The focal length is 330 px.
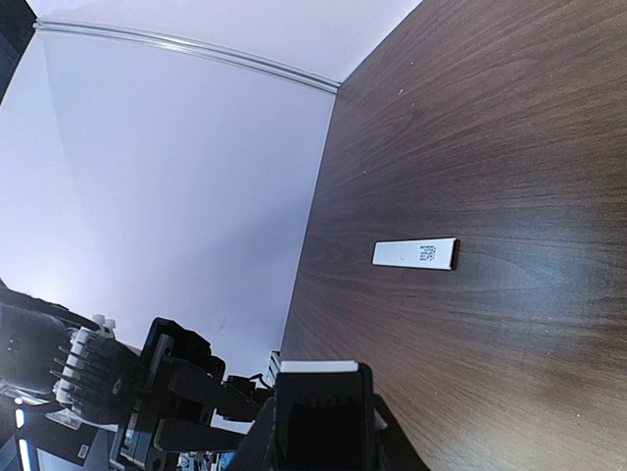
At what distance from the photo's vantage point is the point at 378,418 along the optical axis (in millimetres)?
73

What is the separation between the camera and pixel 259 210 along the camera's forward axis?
804mm

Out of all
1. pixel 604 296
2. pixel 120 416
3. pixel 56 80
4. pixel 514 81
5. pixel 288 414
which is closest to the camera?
pixel 288 414

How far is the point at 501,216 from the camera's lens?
237 mm

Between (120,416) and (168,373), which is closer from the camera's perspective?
(120,416)

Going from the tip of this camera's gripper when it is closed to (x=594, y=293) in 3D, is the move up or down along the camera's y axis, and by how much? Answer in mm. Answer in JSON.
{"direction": "up", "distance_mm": 19}

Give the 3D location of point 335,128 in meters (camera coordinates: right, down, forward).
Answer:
(0.041, -0.248, 0.756)

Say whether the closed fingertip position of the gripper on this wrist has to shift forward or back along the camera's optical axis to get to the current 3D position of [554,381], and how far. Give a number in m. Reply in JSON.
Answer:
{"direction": "forward", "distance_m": 0.063}

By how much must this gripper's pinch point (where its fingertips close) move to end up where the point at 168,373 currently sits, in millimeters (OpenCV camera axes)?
(-88, 25, 74)

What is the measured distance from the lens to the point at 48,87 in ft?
2.083

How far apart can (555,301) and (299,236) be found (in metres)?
0.688

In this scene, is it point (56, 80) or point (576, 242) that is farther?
point (56, 80)

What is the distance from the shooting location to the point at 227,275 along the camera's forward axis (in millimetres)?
783

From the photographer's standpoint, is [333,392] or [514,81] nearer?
[333,392]

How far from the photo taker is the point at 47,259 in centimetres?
64.8

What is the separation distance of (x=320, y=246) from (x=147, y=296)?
0.445m

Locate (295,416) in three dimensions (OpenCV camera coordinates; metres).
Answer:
(-0.005, 0.041, 0.067)

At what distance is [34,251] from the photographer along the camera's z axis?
0.636m

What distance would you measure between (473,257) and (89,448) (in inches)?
41.15

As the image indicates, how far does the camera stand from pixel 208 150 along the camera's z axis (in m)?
0.770

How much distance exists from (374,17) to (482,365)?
629 mm

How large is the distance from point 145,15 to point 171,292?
2.307 feet

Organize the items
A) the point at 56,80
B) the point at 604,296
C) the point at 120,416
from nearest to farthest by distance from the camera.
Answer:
the point at 120,416 → the point at 604,296 → the point at 56,80

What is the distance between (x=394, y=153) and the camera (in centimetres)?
44.2

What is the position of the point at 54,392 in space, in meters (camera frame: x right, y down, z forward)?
(-0.098, 0.059, 0.086)

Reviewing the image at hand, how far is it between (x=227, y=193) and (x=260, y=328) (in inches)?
13.47

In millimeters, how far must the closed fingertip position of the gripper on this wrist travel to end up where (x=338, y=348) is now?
393
